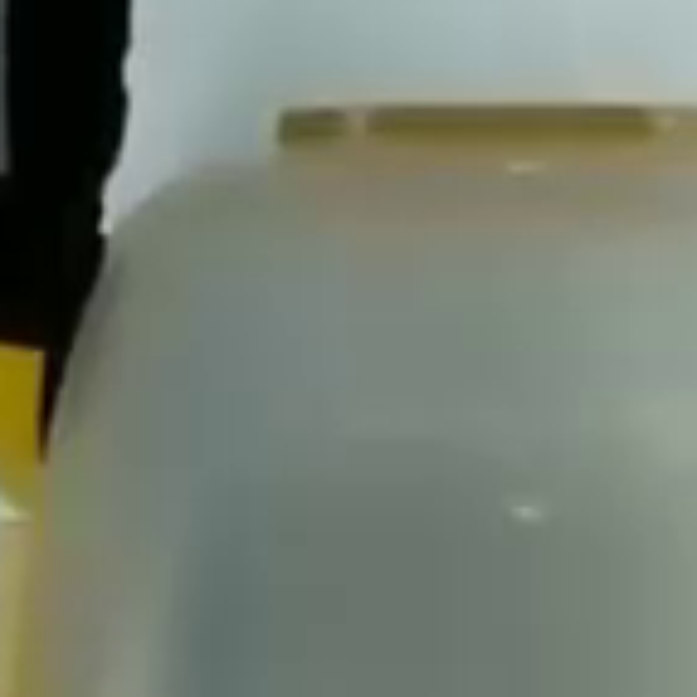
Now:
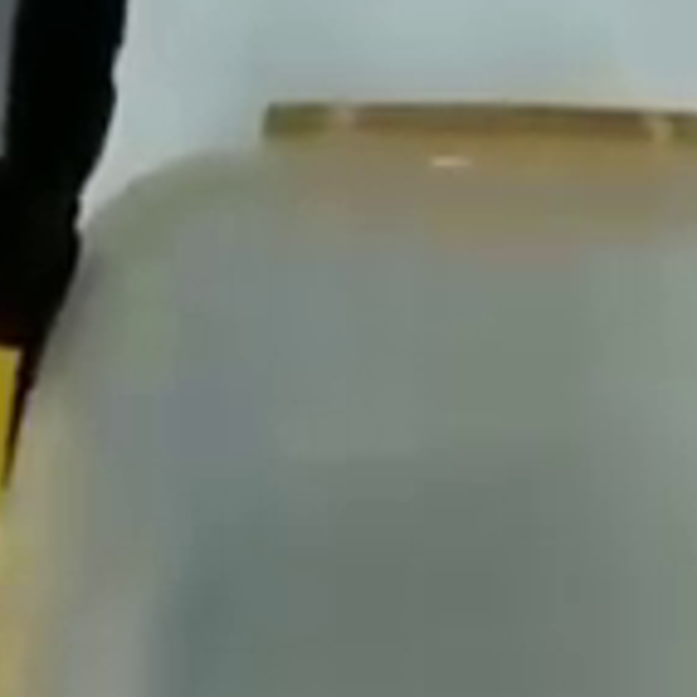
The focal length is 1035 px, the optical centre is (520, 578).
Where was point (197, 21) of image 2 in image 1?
out of view
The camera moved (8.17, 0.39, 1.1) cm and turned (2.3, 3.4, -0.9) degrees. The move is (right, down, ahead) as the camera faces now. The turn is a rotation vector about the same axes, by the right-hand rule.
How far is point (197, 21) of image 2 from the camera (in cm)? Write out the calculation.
In image 1: out of view, so can't triangulate
Estimated depth ≈ 24.0 cm
